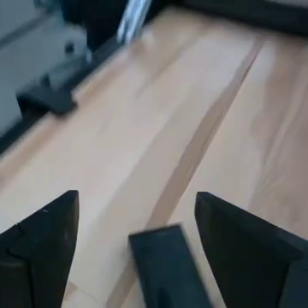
Tell me which of the surface at x=248, y=46 and the black bar @ x=167, y=265 is more distant from the lens.

The surface at x=248, y=46.

depth of the surface at x=46, y=122
A rough figure will do.

About 10 inches.

The surface at x=33, y=129 is how far from the camera? A rough figure will do.

About 9 inches.

What distance separates the surface at x=271, y=180 from the camera? A rough figure will do.

About 9 inches.

What's the as-the-crow-flies distance from the black bar @ x=167, y=265 to the surface at x=266, y=115? A rough figure will do.

About 7 inches.

